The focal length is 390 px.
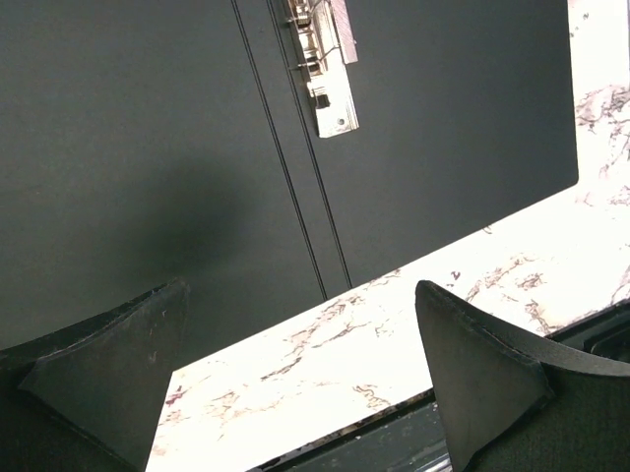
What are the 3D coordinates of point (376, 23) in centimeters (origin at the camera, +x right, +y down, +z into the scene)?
(3.6, -13.6, 23.8)

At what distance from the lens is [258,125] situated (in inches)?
8.80

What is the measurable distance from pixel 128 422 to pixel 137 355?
0.057ft

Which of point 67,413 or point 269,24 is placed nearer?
point 67,413

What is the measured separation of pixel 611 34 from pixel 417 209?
23.2 cm

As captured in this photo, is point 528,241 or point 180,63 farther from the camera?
point 528,241

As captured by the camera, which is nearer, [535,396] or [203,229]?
[535,396]

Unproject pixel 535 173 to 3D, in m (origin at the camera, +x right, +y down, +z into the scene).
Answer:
(0.179, -0.055, 0.316)

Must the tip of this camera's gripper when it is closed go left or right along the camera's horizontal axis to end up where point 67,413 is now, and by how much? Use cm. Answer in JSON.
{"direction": "left", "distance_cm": 4.4}

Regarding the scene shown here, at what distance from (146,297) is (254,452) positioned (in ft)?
0.647

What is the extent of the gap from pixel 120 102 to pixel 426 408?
31.4cm

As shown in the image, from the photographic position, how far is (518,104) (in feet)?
0.965

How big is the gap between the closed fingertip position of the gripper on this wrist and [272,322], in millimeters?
111

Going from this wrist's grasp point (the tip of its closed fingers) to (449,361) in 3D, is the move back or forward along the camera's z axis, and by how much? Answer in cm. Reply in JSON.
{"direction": "back", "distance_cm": 3.7}

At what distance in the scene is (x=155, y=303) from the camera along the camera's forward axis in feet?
0.395

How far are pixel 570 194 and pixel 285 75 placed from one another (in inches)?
10.79

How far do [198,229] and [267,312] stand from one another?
69 millimetres

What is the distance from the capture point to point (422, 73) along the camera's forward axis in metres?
0.257

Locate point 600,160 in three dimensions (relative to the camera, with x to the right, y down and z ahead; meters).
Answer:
(0.256, -0.072, 0.345)

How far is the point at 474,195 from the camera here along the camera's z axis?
295 mm

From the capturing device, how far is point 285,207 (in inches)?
9.44

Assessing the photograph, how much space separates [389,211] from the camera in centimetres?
26.9

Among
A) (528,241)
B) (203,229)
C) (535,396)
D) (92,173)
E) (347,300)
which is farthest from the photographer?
(528,241)

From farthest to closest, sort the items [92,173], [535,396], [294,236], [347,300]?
[347,300], [294,236], [92,173], [535,396]

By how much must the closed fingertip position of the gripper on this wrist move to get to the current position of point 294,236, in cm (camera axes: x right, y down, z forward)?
(-0.8, -2.2, 9.7)

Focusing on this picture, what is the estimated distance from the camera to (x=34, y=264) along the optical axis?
0.643 feet

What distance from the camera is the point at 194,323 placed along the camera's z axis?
0.764 feet
